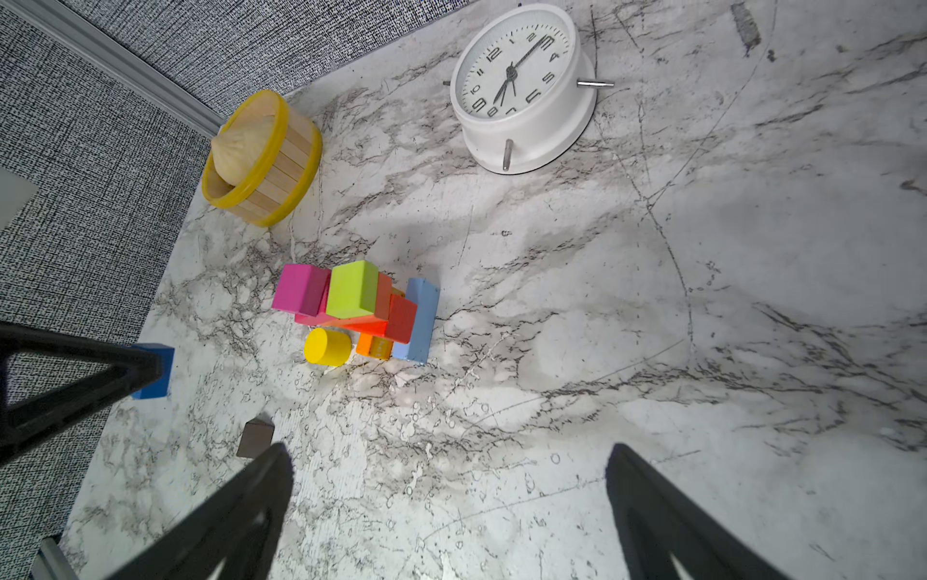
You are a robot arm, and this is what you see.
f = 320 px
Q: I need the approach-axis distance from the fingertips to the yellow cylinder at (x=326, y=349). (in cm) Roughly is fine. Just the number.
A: 17
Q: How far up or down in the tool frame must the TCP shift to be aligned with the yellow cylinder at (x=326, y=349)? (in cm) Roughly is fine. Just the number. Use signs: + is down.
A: 9
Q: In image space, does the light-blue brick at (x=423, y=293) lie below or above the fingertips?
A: above
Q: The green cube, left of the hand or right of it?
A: left
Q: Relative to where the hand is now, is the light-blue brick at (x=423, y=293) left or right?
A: left
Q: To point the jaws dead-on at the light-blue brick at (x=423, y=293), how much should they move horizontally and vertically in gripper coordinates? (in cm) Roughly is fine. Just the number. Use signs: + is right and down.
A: -2, 4
